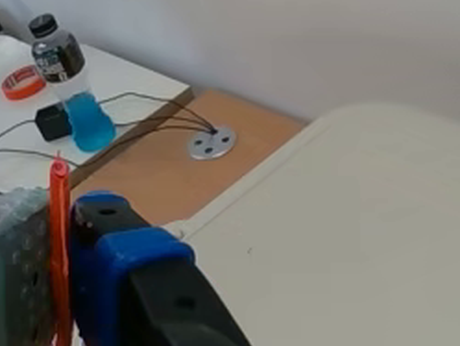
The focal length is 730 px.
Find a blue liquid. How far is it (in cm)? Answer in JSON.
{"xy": [93, 130], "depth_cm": 115.4}
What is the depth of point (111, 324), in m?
0.11
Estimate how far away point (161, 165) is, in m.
1.08
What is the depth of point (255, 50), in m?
1.04
